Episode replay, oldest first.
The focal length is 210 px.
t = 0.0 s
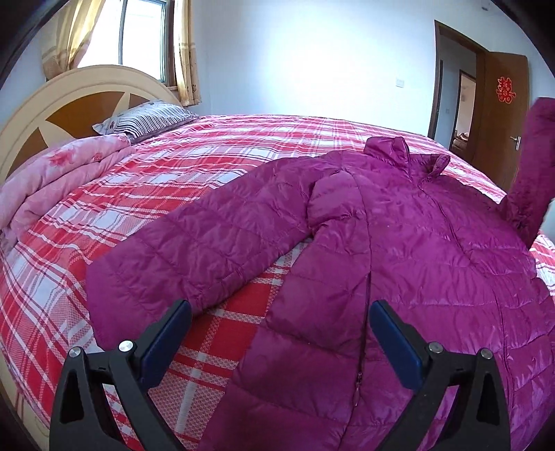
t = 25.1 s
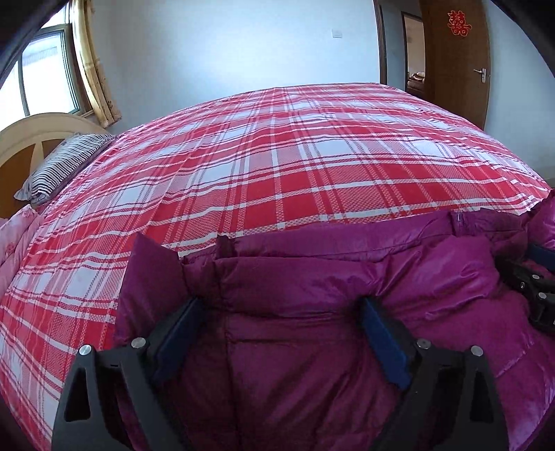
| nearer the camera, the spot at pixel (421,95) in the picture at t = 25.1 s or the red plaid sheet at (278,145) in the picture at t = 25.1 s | red plaid sheet at (278,145) in the picture at t = 25.1 s |
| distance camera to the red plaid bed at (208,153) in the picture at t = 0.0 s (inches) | 20 |
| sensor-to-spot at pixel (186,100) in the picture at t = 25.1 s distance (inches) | 63 |
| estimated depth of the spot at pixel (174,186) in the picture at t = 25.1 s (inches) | 9 |
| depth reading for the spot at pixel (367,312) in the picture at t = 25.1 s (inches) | 4 |
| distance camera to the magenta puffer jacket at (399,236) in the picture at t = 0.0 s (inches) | 8 |
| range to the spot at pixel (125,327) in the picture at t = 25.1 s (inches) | 3 |
